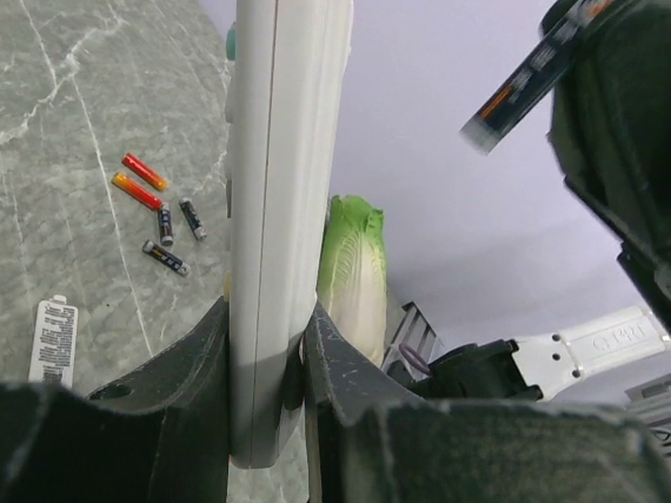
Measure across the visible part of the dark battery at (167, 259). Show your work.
Real size ≈ 4.3 cm
Endpoints: (143, 244), (187, 271)
Size in the image = √((187 - 143)² + (271 - 244)²) = 52 px
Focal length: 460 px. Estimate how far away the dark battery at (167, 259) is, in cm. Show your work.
Depth = focal length · real size / size in the image = 460 · 4.3 / 52 = 38.0 cm
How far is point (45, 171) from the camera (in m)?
0.332
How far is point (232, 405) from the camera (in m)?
0.114
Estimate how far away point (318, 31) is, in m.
0.075
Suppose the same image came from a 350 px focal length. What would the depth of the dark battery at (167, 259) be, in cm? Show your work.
Depth = focal length · real size / size in the image = 350 · 4.3 / 52 = 28.9 cm
